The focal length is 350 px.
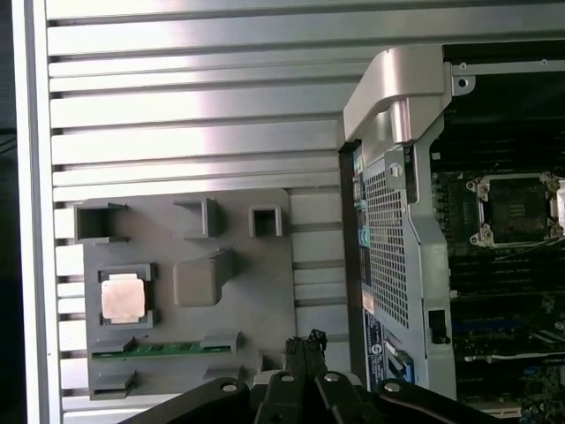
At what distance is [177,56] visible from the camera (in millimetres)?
377

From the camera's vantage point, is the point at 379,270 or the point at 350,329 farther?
the point at 350,329

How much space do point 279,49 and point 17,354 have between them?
136.2 centimetres

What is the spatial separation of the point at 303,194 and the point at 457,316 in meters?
0.201

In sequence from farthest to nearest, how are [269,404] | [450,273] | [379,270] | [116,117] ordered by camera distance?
[116,117]
[450,273]
[379,270]
[269,404]

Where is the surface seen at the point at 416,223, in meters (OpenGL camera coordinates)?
(0.083, -0.004, -0.215)

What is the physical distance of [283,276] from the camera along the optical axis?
0.367 metres

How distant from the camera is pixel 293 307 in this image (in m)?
0.367

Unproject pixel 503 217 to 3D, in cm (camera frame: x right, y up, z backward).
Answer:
(22.8, -0.1, -35.5)

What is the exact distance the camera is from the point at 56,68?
0.377 metres

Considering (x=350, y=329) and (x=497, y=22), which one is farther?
(x=497, y=22)

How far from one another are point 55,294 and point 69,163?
141 mm

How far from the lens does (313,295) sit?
1.221ft

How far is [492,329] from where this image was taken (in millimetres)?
339

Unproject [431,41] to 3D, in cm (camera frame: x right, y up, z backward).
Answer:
(16.4, 19.3, -38.0)

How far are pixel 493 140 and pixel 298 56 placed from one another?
0.729 ft

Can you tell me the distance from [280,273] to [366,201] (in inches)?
4.65

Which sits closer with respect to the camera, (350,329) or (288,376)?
(288,376)

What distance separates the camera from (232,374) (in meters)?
0.347

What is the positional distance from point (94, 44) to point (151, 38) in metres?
0.062

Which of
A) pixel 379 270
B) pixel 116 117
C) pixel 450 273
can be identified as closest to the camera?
pixel 379 270

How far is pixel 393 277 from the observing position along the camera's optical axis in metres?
0.256

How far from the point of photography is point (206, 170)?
375mm
